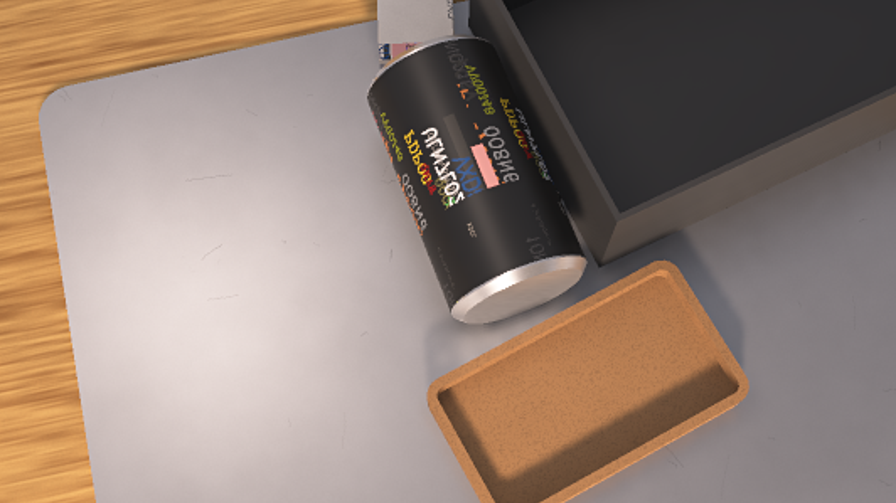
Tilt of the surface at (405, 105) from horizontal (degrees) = 38
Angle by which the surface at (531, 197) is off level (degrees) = 30
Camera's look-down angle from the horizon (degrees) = 72
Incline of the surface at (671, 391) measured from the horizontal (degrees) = 0
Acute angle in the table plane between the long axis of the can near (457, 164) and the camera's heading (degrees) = 20
